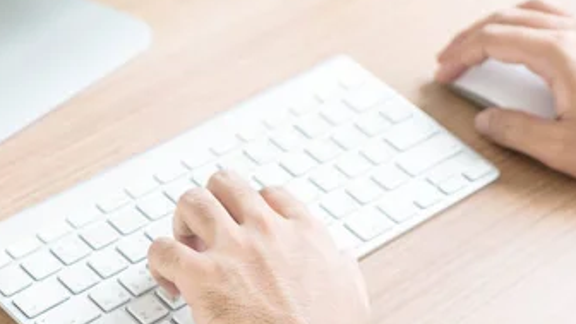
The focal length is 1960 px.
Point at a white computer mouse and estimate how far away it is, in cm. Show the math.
Pixel: (506, 88)
Opposite edges: (456, 79), (554, 100)
Size in the image = sqrt((554 - 456)**2 + (100 - 79)**2) = 100 px
Actual size ~ 6.0 cm
Depth = focal length * actual size / size in the image = 1960 * 6.0 / 100 = 117.6 cm
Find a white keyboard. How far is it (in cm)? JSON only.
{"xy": [138, 196], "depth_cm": 110.0}
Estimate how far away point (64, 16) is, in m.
1.251
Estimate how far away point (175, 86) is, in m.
1.199
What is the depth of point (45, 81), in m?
1.195
